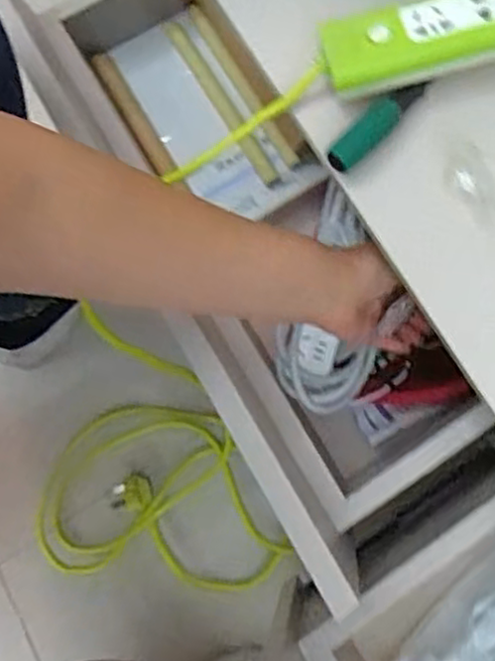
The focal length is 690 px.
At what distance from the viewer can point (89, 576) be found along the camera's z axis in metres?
0.784

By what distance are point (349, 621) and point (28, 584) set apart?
0.386m

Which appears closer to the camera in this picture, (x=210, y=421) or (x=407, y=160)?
(x=407, y=160)

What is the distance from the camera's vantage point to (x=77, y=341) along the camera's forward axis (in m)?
0.837

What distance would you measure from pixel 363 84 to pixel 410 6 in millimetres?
61

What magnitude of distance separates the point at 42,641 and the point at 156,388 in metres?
0.256

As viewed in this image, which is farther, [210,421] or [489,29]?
[210,421]

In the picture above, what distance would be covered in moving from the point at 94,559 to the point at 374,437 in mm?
316

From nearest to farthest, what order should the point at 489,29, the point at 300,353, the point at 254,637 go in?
the point at 489,29, the point at 300,353, the point at 254,637

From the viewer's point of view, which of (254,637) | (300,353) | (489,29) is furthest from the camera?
(254,637)

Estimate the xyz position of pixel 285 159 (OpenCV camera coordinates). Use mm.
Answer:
(37, -171, 670)

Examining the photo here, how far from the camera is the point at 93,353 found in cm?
84.0

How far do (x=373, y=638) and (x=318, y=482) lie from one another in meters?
0.188

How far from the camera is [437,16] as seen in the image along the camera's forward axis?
401mm

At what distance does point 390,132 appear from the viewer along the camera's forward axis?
418mm

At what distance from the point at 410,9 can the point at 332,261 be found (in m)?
0.174

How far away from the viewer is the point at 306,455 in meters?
0.552

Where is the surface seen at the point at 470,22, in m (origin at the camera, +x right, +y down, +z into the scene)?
(0.140, -0.194, 0.395)

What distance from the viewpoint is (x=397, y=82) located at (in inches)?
16.18

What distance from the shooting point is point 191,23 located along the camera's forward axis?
27.24 inches

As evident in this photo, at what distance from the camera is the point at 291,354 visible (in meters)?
0.610

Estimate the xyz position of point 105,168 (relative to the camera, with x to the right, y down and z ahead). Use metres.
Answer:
(-0.073, -0.086, 0.365)
